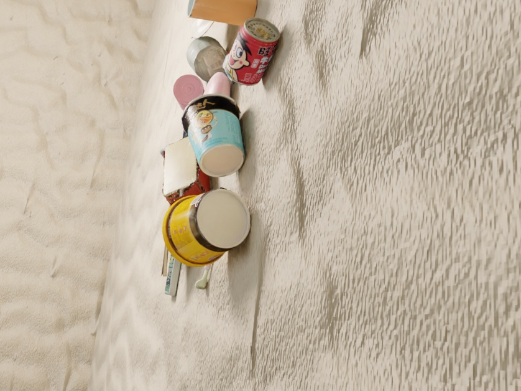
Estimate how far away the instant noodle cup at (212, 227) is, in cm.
90.4
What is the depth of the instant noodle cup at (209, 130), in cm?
99.8
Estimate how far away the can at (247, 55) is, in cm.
93.0
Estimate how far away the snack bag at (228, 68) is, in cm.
113.5
